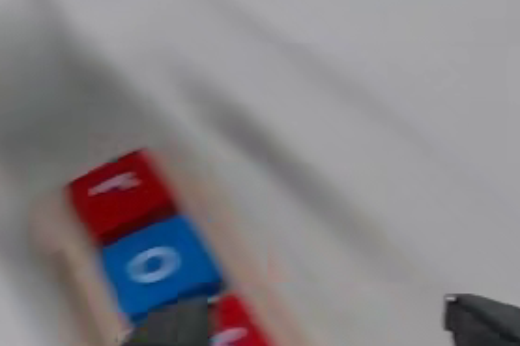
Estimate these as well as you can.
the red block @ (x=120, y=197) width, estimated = 3 cm.
